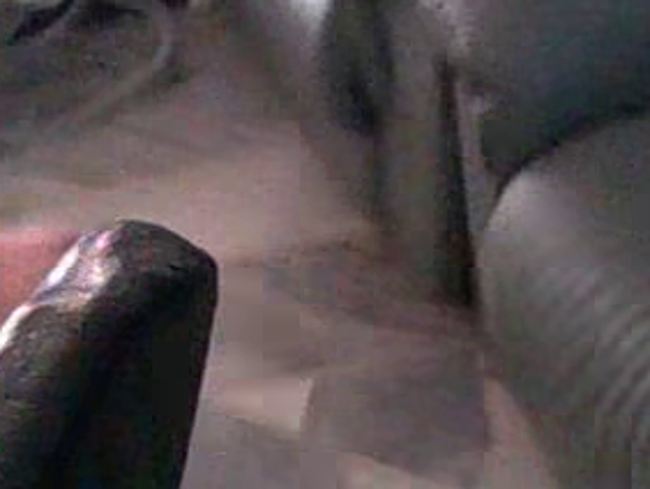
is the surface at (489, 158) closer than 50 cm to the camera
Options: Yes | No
No
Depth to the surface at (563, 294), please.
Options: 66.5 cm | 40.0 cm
66.5 cm
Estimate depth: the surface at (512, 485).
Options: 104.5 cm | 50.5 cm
104.5 cm
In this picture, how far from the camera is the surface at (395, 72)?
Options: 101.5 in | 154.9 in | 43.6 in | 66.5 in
43.6 in
